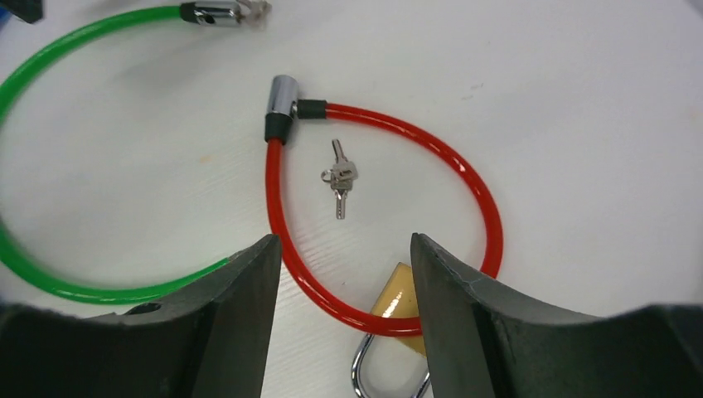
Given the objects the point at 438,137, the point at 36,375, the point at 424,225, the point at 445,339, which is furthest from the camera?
the point at 438,137

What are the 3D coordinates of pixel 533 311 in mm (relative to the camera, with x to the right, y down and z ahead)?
(36, 22, 70)

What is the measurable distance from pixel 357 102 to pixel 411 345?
0.698ft

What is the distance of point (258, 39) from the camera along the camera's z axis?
0.358 meters

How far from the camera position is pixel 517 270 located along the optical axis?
0.924ft

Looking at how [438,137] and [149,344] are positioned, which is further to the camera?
[438,137]

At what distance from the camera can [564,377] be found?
49 mm

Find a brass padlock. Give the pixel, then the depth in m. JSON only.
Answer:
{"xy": [396, 303], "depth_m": 0.261}

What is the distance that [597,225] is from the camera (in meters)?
0.291

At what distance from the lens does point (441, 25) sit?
1.174 ft

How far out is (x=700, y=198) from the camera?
296 mm

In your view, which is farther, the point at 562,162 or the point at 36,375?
the point at 562,162

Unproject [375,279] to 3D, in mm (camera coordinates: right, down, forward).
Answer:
(20, 62, 282)

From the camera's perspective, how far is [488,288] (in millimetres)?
88

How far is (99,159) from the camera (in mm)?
322

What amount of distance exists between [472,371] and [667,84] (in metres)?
0.398

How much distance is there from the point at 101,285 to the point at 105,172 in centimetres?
10.1

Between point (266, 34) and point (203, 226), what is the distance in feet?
0.665
